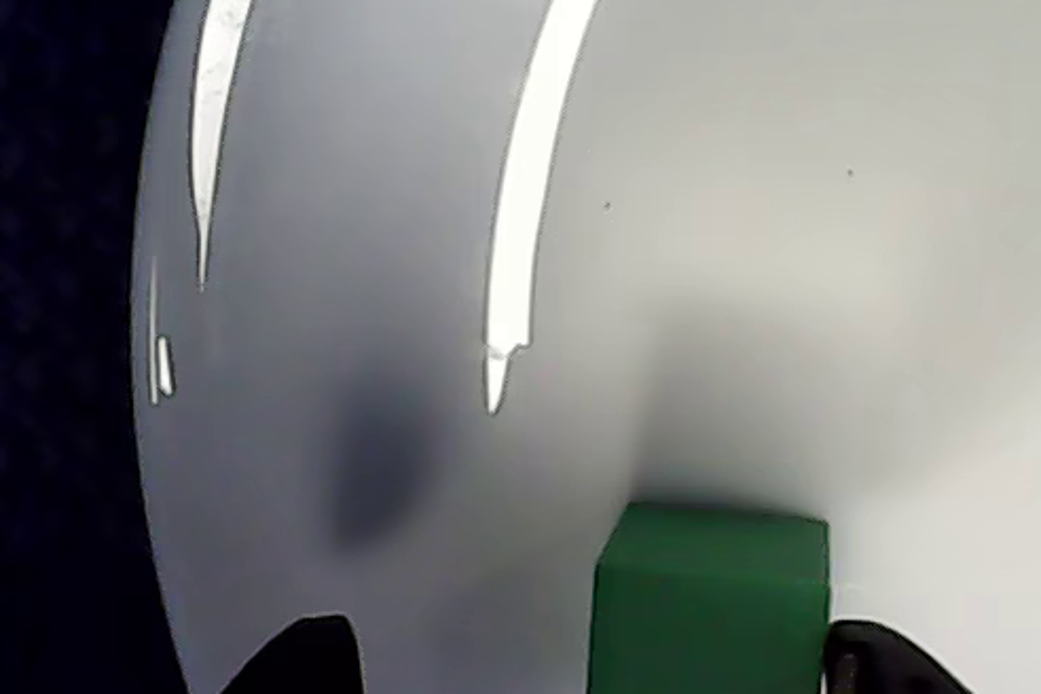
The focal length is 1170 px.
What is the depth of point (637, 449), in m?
0.11
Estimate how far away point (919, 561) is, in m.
0.11
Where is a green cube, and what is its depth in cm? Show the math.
Location: (707, 595)
Edge pixels: (591, 635), (818, 659)
Size in the image = sqrt((818 - 591)^2 + (659 - 635)^2) = 228 px
True size ≈ 1.9 cm
Depth = focal length * true size / size in the image = 1170 * 1.9 / 228 = 9.8 cm
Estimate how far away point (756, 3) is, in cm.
10.4
